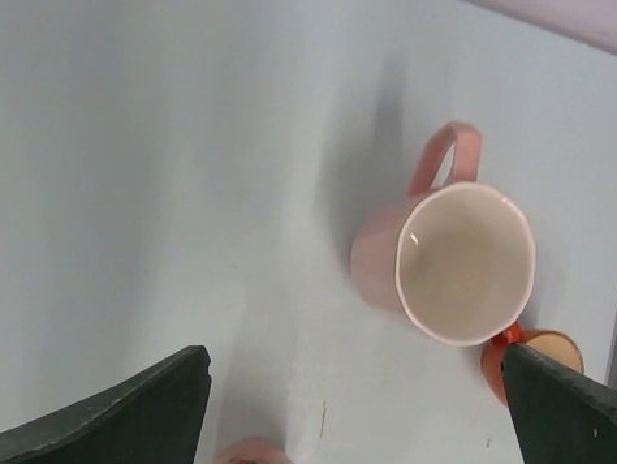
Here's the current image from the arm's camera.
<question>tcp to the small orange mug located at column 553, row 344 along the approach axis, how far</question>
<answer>11.4cm</answer>
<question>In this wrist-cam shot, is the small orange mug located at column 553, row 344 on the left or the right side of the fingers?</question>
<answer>right</answer>
